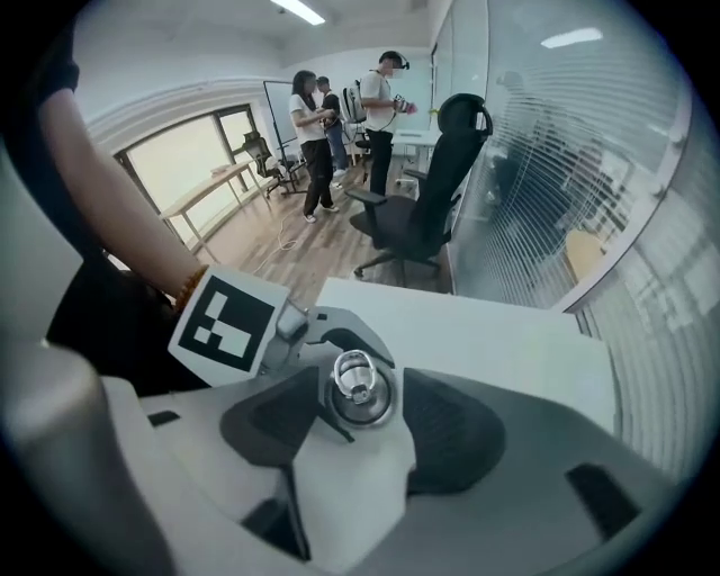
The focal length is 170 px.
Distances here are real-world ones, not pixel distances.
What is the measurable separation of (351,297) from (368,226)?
707 millimetres

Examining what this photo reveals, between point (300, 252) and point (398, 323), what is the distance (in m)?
1.587

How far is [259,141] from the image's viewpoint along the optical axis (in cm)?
214.3

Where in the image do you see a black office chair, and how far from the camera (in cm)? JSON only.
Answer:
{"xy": [423, 213], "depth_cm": 69.7}

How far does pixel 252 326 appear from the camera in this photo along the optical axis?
4.22 inches

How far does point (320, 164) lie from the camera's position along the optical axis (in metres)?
1.631

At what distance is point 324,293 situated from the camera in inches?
13.21

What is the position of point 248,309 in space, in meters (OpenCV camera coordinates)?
(-0.080, 0.017, 0.108)

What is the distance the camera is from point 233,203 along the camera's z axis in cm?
263.6

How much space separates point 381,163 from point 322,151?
0.670 meters

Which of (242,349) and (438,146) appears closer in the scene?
(242,349)

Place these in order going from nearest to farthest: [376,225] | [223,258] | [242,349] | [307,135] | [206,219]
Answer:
[242,349], [376,225], [307,135], [223,258], [206,219]

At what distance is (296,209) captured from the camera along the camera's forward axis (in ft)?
7.354

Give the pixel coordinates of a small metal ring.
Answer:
(352,375)

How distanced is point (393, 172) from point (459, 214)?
2244 millimetres

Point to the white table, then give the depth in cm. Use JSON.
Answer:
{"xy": [484, 338], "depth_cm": 24.8}

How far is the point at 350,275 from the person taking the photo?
4.684 ft

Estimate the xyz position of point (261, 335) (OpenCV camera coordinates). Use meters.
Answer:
(-0.071, 0.036, 0.110)

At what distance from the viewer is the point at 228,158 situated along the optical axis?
2375 mm

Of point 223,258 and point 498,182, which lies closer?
point 498,182
